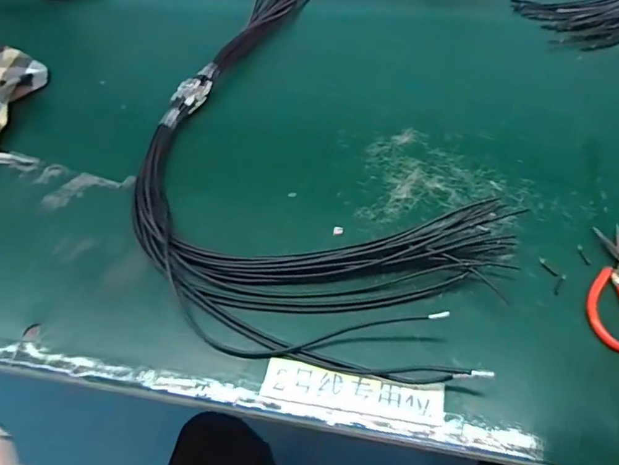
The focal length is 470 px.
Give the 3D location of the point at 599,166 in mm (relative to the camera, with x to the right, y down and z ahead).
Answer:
(334, -75, 497)

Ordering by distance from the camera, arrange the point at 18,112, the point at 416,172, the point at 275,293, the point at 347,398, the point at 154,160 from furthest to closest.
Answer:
1. the point at 18,112
2. the point at 154,160
3. the point at 416,172
4. the point at 275,293
5. the point at 347,398

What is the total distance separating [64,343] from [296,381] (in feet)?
0.792

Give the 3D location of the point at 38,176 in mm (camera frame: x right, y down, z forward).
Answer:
(-333, -74, 623)

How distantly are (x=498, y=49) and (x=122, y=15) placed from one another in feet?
2.303

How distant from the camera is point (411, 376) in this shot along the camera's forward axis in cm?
39.7

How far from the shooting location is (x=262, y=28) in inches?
28.72

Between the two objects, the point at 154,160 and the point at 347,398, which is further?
the point at 154,160

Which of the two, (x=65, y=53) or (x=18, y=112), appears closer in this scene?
(x=18, y=112)

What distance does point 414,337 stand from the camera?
0.428m

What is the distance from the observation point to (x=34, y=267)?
0.556m

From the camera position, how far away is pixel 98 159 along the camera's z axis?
2.305 ft

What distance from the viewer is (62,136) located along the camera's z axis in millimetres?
692

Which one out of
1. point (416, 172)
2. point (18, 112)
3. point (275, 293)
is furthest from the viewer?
point (18, 112)

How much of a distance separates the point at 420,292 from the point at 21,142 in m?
0.571

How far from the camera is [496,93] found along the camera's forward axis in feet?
1.945

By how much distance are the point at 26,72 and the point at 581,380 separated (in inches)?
32.33

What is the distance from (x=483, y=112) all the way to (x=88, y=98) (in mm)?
576

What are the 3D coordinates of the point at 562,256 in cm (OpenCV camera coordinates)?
(25.3, 2.3, 44.3)

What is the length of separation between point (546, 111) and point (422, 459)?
754mm

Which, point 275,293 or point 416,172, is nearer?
point 275,293

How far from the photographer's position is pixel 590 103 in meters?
0.555

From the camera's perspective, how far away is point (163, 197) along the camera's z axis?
1.817 feet
